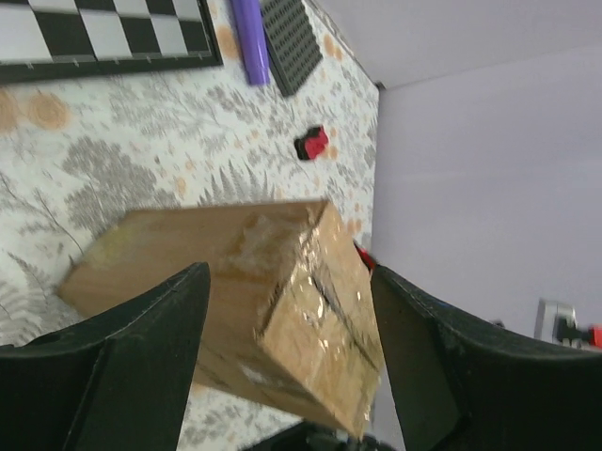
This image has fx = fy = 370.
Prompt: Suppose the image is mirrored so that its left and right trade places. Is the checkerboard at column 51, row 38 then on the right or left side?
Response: right

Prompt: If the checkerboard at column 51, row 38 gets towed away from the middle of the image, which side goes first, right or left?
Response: left

